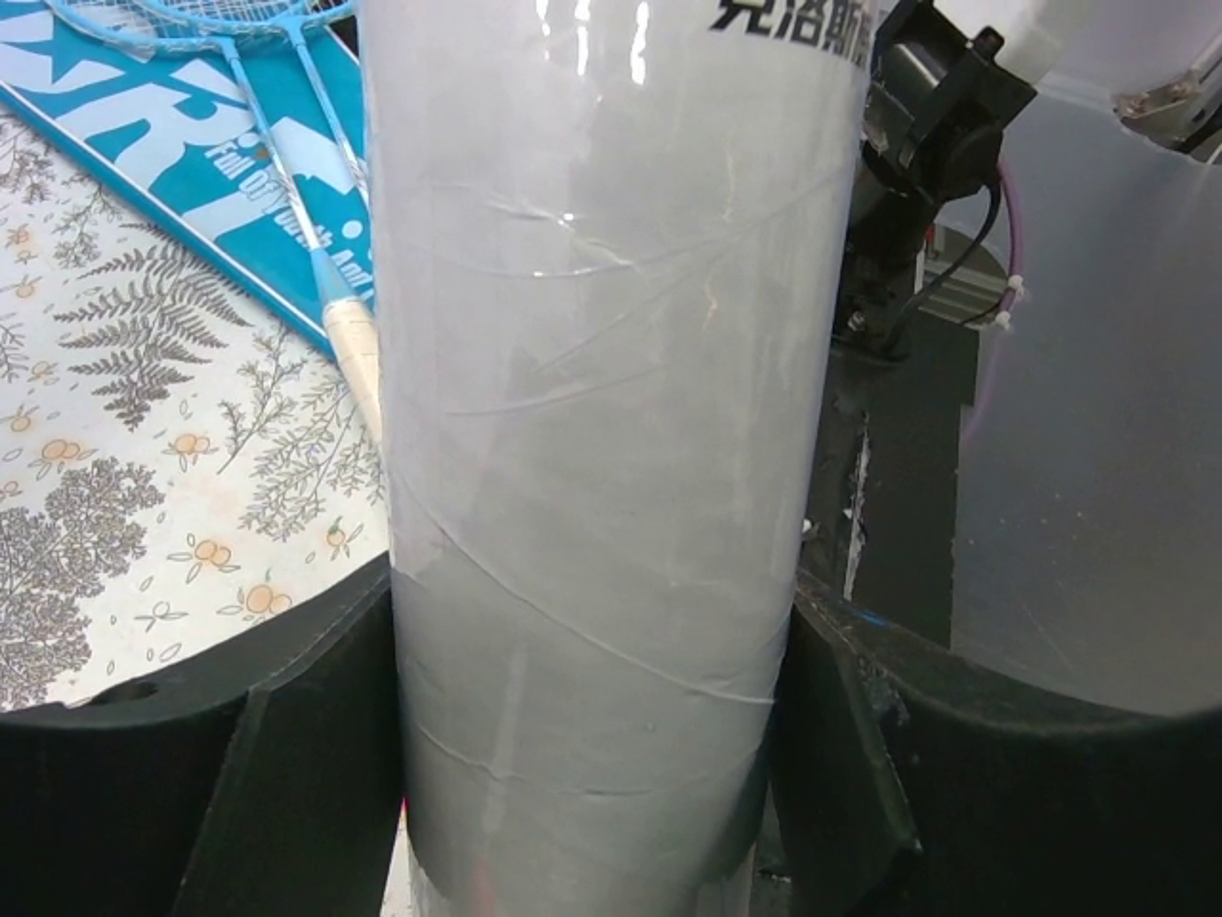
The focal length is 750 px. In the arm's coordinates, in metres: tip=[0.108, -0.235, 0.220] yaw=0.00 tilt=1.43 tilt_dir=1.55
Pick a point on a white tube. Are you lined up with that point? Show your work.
White tube: at (613, 180)
Going straight down, the gripper lands at: (589, 556)
Gap right in the image: about -0.009 m (measured in the arm's xy plane; from this camera angle, the point appears right of the landing spot)
Gap up in the image: about -0.004 m
Image right, in the arm's axes = (cos(yaw), sin(yaw)) = (cos(0.00), sin(0.00)) = (1.000, 0.000)
Image up, in the arm's axes = (-sin(yaw), cos(yaw)) = (0.000, 1.000)
Move = gap right * image right + gap up * image up = -0.009 * (1.000, 0.000) + (-0.004) * (0.000, 1.000) = (-0.009, -0.004) m
Target = tip + move = (0.108, -0.235) + (-0.009, -0.004) = (0.099, -0.239) m
Distance to move = sqrt((-0.009)^2 + (-0.004)^2) = 0.010 m
Lined up (within 0.02 m)? 0.010 < 0.02, so yes
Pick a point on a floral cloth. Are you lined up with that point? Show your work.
Floral cloth: at (193, 476)
Going straight down, the gripper lands at: (589, 556)
Gap right in the image: about -0.169 m
Gap up in the image: about 0.123 m
Image right, in the arm's axes = (cos(yaw), sin(yaw)) = (cos(0.00), sin(0.00)) = (1.000, 0.000)
Image up, in the arm's axes = (-sin(yaw), cos(yaw)) = (0.000, 1.000)
Move = gap right * image right + gap up * image up = -0.169 * (1.000, 0.000) + 0.123 * (0.000, 1.000) = (-0.169, 0.123) m
Target = tip + move = (0.108, -0.235) + (-0.169, 0.123) = (-0.061, -0.112) m
Distance to move = sqrt((-0.169)^2 + 0.123^2) = 0.209 m
Lined up (within 0.02 m)? 0.209 >= 0.02, so no
